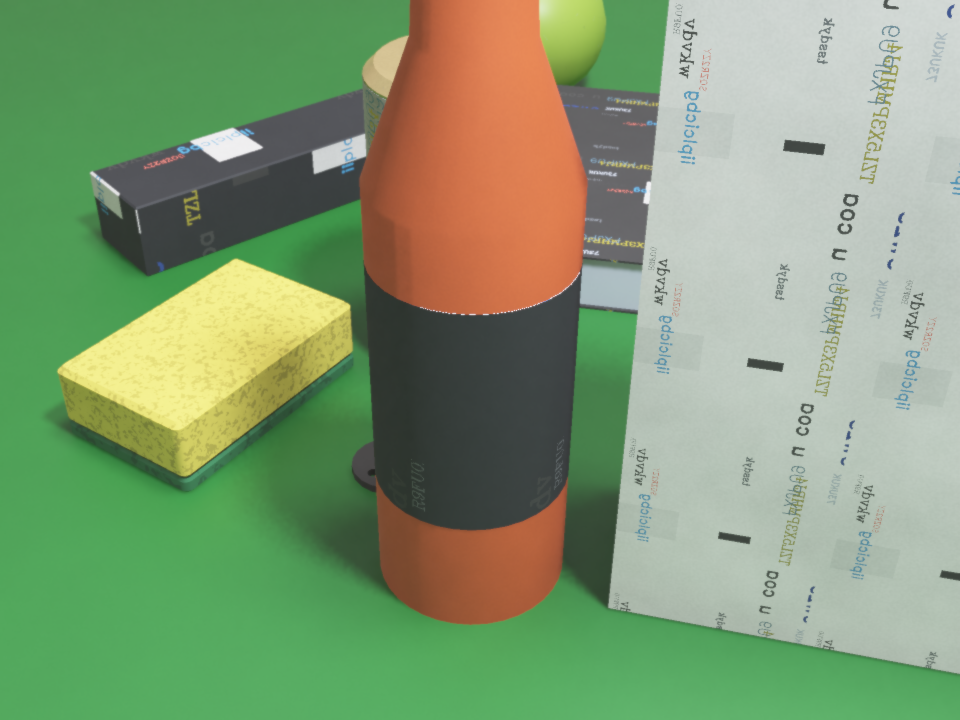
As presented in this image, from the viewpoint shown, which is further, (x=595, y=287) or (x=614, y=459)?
(x=595, y=287)

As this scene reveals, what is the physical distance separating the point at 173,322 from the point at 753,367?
0.233 m

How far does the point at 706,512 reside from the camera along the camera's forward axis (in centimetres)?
35.0

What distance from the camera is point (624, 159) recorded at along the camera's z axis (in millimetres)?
582

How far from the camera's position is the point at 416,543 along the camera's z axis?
0.363 metres

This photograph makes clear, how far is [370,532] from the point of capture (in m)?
0.410

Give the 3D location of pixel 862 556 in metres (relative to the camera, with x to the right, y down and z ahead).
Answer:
(0.108, 0.056, 0.345)

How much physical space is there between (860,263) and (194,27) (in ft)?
1.961

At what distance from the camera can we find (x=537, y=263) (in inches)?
12.07

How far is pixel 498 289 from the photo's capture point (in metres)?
0.306

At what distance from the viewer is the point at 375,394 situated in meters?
0.348

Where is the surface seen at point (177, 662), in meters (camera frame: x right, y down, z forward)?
(-0.090, 0.090, 0.364)

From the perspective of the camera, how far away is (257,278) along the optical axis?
0.483 meters

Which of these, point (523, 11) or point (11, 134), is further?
point (11, 134)

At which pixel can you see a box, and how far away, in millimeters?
[233, 184], 546 millimeters

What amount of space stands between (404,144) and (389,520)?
12.5 centimetres

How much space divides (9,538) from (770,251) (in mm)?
266

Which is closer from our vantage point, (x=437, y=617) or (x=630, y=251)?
(x=437, y=617)
